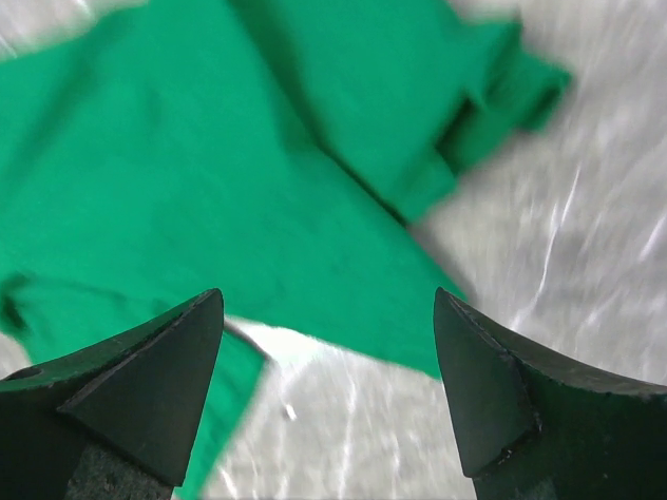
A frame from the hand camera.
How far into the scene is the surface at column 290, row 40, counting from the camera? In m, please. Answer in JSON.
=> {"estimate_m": 0.249}
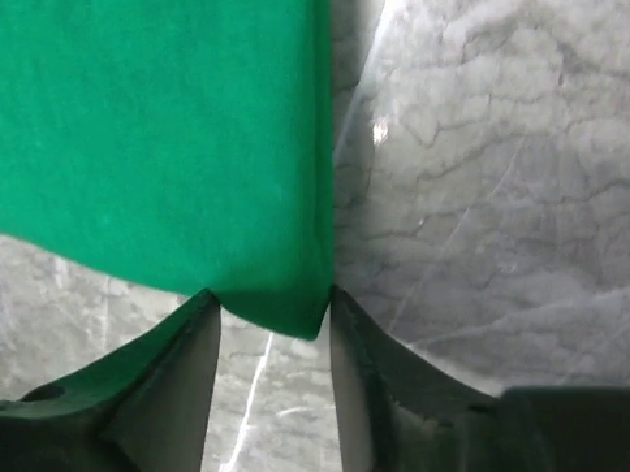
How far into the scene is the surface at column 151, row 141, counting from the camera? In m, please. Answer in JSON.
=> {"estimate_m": 0.130}
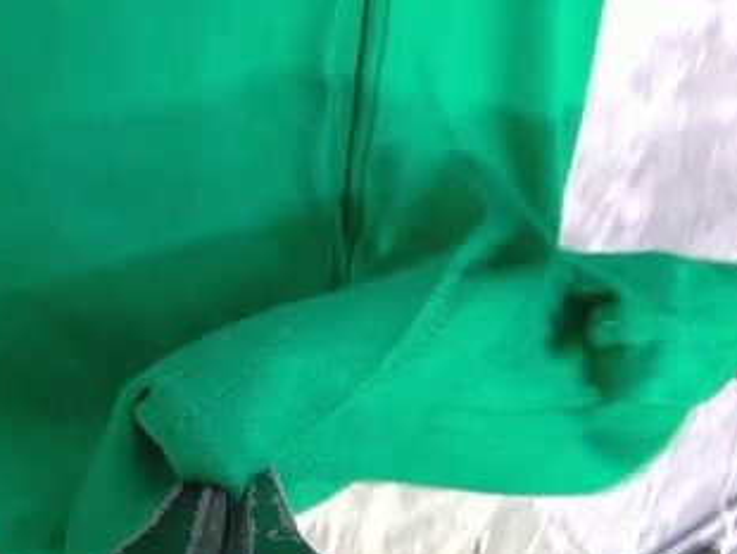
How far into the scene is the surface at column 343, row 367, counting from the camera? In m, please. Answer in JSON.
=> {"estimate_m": 0.165}
